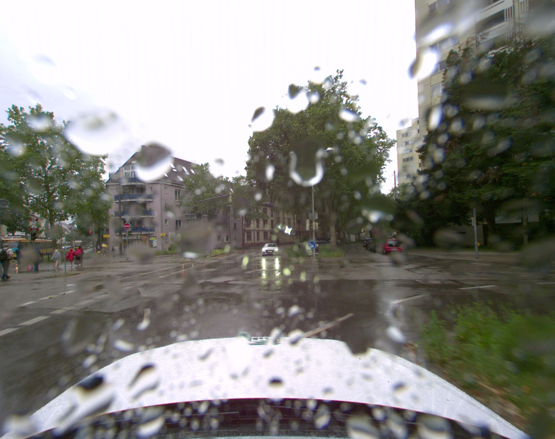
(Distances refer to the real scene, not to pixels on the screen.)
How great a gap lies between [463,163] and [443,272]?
54.5ft

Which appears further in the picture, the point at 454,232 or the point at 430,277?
the point at 454,232

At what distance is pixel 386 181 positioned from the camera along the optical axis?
2238 inches

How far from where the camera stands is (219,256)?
89.1 ft

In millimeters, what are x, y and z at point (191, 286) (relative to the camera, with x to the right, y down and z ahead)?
(-7122, 5423, 20994)

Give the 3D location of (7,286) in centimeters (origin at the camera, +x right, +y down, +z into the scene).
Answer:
(-1006, 245, 893)

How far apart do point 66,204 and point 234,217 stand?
112ft

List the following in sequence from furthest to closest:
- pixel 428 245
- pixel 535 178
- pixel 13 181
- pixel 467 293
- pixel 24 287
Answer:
1. pixel 428 245
2. pixel 13 181
3. pixel 535 178
4. pixel 24 287
5. pixel 467 293

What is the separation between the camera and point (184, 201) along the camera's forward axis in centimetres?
4882

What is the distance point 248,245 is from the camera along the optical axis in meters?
66.0

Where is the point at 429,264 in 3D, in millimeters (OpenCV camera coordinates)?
(18911, 5709, 35387)

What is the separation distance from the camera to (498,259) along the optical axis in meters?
18.8

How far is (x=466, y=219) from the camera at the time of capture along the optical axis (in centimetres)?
2622

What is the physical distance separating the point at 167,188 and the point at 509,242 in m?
49.2

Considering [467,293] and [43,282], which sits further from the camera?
[43,282]

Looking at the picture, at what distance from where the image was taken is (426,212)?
32971 millimetres

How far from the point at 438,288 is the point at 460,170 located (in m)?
20.9

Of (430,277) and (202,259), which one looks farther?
(202,259)

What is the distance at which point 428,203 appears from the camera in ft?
109

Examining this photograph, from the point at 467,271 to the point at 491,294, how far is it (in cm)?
554

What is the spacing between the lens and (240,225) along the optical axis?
2513 inches

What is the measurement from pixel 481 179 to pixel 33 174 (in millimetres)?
41245

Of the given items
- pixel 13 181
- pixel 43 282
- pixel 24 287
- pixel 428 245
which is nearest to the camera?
pixel 24 287
